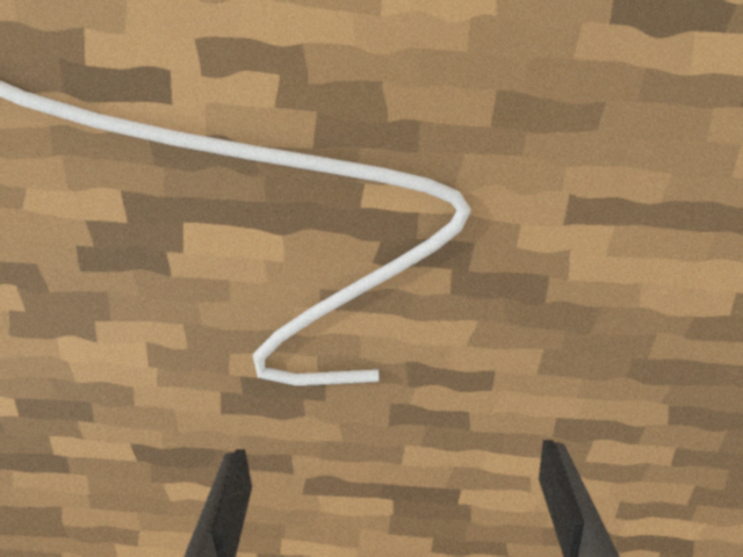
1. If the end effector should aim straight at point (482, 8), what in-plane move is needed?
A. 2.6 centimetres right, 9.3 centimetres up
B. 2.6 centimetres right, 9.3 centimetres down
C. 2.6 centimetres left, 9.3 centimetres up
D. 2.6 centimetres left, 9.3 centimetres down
A. 2.6 centimetres right, 9.3 centimetres up
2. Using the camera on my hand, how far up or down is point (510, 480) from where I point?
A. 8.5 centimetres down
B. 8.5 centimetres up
A. 8.5 centimetres down
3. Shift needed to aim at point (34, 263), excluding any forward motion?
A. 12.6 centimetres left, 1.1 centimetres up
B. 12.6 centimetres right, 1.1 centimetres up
A. 12.6 centimetres left, 1.1 centimetres up
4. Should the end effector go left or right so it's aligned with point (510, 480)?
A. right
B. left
A. right
